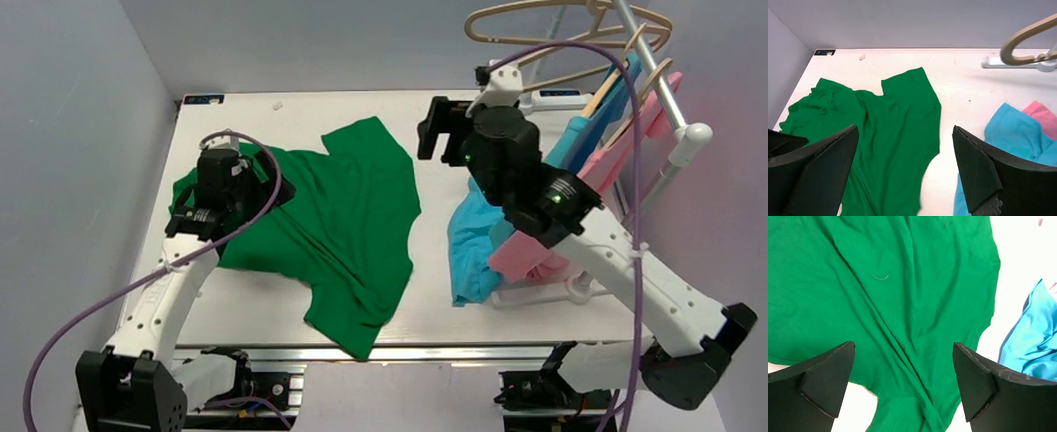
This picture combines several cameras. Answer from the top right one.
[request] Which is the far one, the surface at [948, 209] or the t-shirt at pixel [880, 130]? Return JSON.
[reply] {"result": "t-shirt at pixel [880, 130]"}
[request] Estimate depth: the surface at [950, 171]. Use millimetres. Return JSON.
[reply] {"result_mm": 470}
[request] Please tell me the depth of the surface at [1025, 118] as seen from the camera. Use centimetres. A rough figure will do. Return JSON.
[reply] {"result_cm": 48}
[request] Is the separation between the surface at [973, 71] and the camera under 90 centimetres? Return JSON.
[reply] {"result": true}
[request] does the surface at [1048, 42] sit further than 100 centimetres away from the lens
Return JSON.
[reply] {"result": false}
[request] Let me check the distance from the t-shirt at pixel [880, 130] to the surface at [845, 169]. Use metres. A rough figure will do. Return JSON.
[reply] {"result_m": 0.45}
